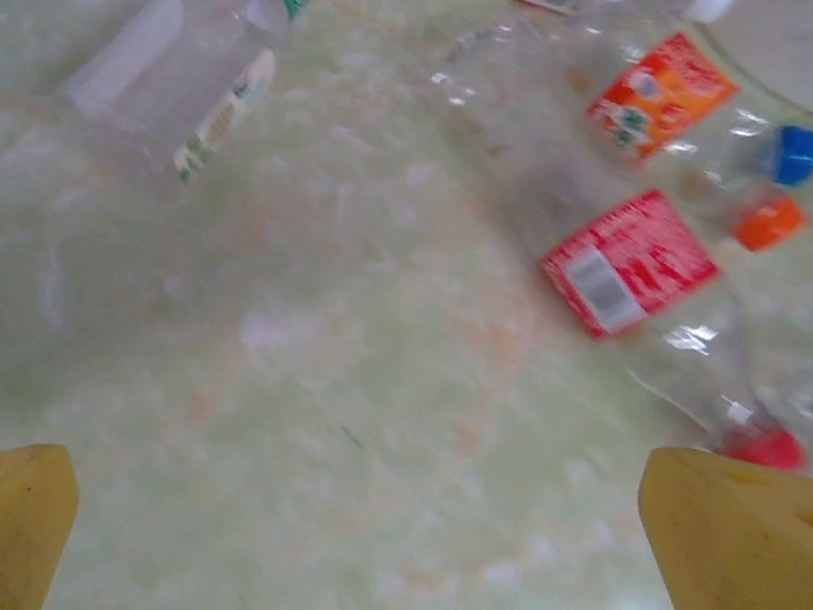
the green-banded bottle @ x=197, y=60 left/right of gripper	Left.
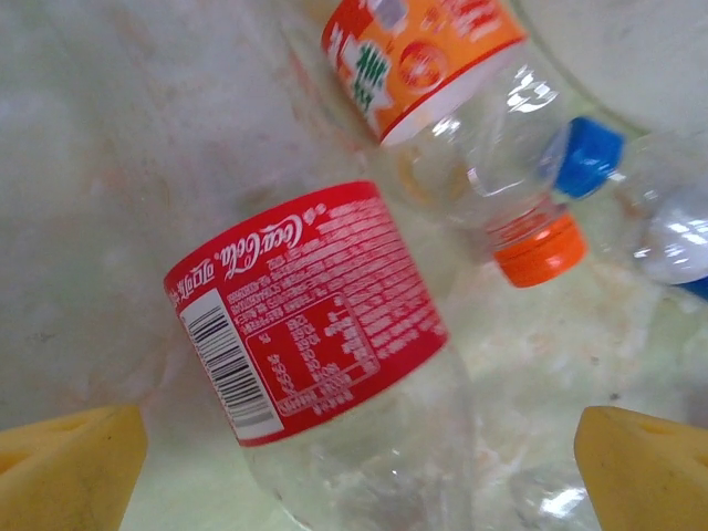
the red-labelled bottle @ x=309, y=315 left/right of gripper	Left.
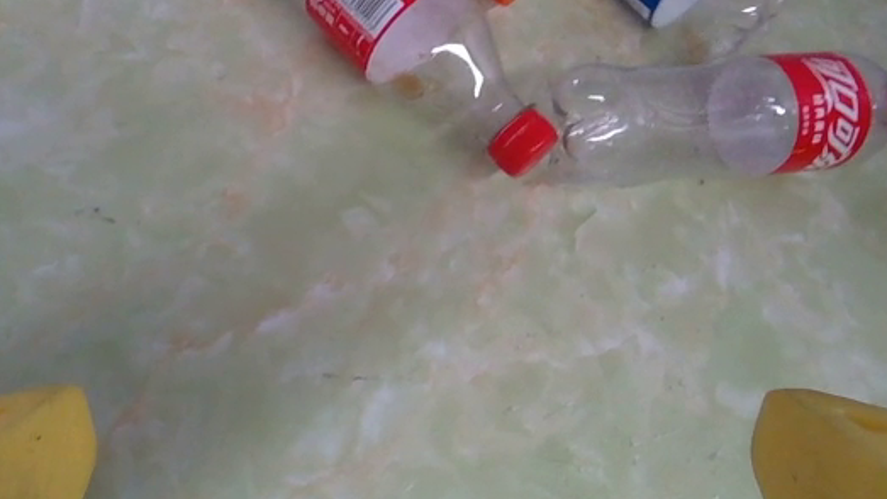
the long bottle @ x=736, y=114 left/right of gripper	Right.
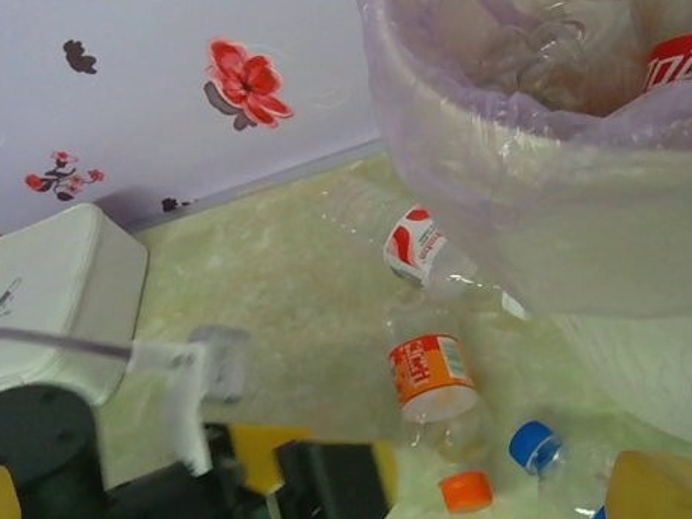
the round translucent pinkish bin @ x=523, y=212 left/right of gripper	Right.
